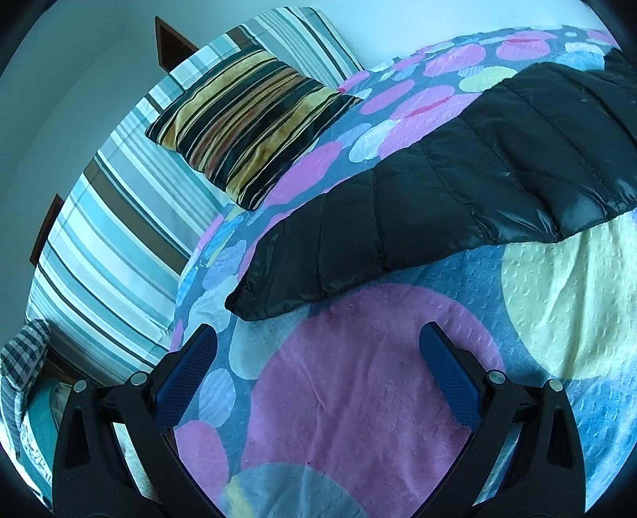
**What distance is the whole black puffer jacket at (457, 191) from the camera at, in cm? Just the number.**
12

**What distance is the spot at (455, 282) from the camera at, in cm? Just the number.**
11

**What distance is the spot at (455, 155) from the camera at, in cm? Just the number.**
14

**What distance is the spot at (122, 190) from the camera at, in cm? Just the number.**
45

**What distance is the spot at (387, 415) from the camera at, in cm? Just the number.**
9

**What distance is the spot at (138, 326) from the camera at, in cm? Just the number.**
55

